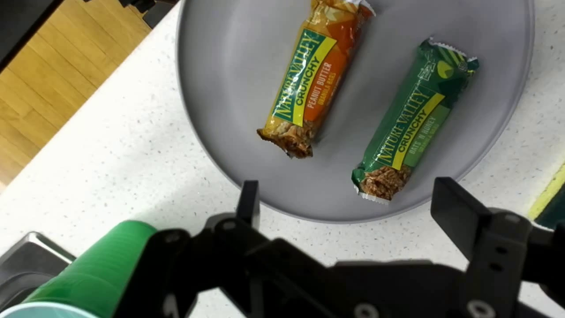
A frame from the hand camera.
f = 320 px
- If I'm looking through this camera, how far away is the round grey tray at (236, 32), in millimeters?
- Maybe 245 mm.
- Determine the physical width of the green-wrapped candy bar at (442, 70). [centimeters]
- 3.9 cm, roughly.
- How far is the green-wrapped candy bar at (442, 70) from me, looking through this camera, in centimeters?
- 23.3 cm.
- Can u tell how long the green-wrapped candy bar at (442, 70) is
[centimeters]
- About 13.5 cm, I think.
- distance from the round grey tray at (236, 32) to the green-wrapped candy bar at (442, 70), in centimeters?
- My estimate is 15.5 cm.
